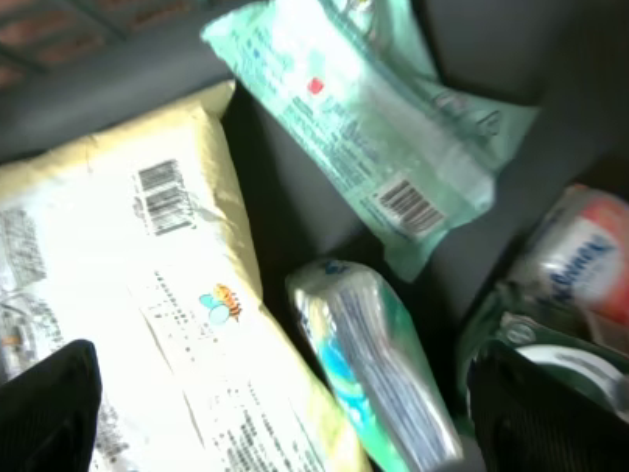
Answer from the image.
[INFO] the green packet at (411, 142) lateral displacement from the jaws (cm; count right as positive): +4.7
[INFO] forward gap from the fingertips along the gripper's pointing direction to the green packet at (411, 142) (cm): 9.9
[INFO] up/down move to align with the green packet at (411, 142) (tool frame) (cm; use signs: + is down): -0.9
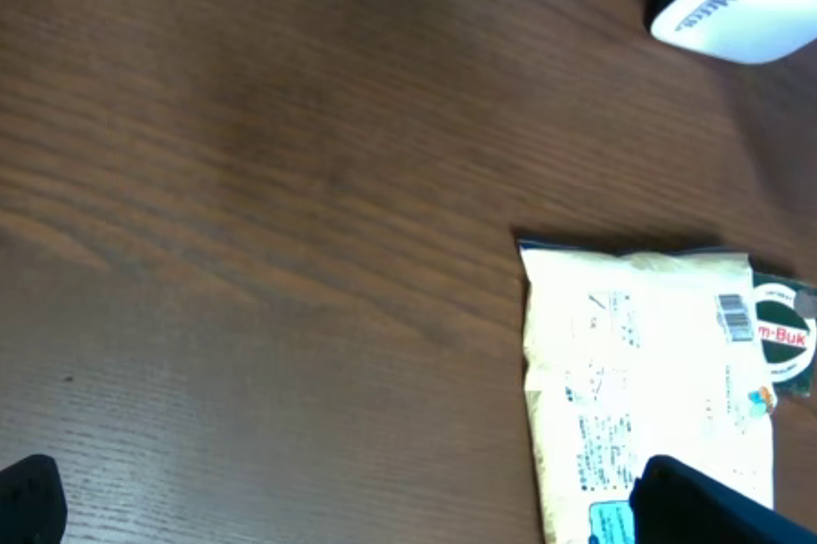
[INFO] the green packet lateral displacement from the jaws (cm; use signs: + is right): +25.1
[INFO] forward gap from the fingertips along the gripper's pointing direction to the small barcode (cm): 19.1
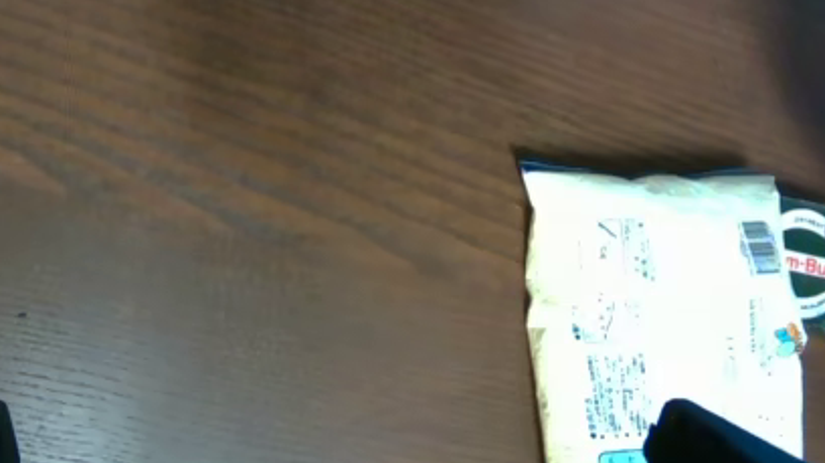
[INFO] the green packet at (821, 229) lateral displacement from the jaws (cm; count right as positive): +25.1
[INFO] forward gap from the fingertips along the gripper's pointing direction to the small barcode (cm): 19.1
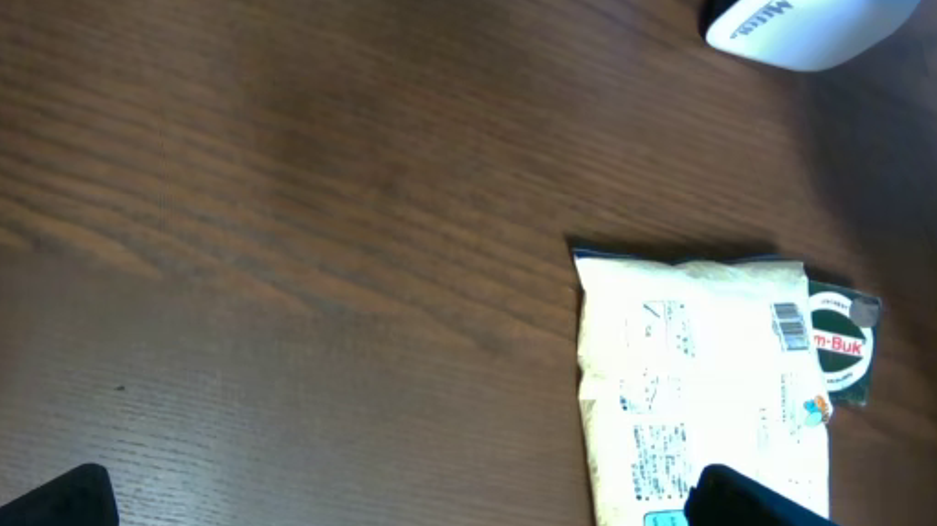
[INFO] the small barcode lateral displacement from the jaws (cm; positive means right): +19.8
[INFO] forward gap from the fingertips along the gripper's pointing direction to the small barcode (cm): 19.1
